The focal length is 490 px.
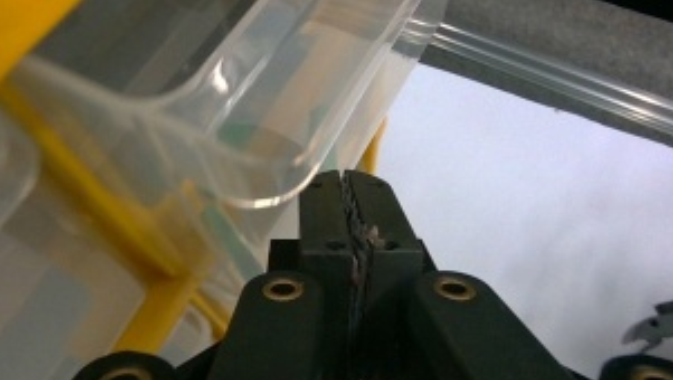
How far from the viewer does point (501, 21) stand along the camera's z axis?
1.30m

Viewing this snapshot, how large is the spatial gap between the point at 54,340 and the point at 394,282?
0.07 m

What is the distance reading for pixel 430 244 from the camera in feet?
1.18

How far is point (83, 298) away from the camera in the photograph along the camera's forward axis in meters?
0.10

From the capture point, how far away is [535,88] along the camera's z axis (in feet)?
3.97

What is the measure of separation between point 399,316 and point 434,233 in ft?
0.94

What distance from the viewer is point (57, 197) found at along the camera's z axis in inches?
3.17

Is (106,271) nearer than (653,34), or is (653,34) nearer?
(106,271)

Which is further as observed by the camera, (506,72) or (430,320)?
(506,72)

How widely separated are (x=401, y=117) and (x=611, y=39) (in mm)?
1126

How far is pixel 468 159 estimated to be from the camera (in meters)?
0.39

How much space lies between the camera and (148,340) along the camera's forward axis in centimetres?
10.3

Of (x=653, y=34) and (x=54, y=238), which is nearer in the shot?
(x=54, y=238)

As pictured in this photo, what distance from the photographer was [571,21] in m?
1.29

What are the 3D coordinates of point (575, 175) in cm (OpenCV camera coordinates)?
(18.1, -1.1, 38.6)

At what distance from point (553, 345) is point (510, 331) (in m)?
0.30

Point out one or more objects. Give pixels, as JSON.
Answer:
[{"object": "clear plastic drawer", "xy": [269, 72]}]

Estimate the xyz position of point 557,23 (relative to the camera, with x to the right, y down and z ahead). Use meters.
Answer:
(0.561, -0.425, 1.291)
